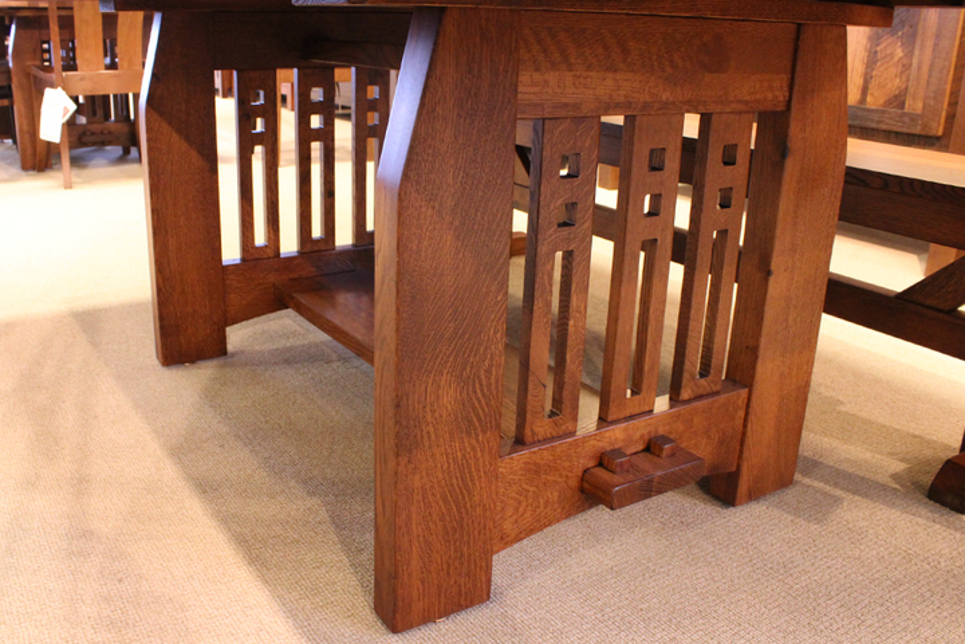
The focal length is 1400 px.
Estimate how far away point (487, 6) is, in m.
1.56
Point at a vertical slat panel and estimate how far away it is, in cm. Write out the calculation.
Location: (543, 244)
Endpoints: (543, 438), (567, 121)
Apparent size = sqrt((567 - 543)**2 + (438 - 121)**2) = 318 px
Physical size ~ 39.9 cm
Depth = focal length * physical size / apparent size = 1400 * 39.9 / 318 = 175.7 cm
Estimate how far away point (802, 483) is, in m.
2.18
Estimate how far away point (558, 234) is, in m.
1.76
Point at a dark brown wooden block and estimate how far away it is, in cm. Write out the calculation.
Location: (642, 478)
Endpoints: (583, 491), (702, 464)
Apparent size = sqrt((702 - 583)**2 + (491 - 464)**2) = 122 px
Physical size ~ 16.2 cm
Depth = focal length * physical size / apparent size = 1400 * 16.2 / 122 = 185.9 cm
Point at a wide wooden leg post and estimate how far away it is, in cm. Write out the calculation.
Location: (440, 314)
Endpoints: (424, 620), (456, 8)
Apparent size = sqrt((456 - 424)**2 + (620 - 8)**2) = 613 px
Physical size ~ 72.8 cm
Depth = focal length * physical size / apparent size = 1400 * 72.8 / 613 = 166.3 cm
